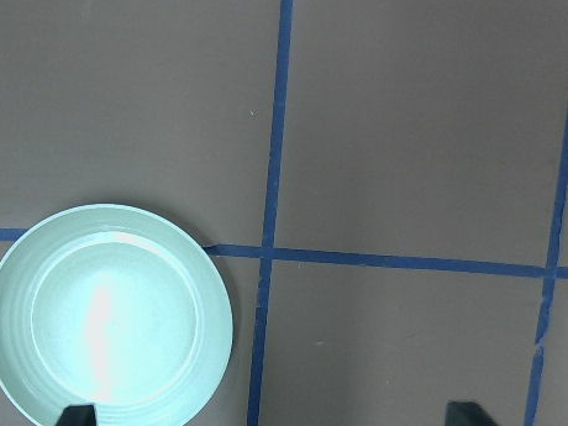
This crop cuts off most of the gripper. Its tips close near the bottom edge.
Measured against the claw, the plate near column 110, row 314 lies left.
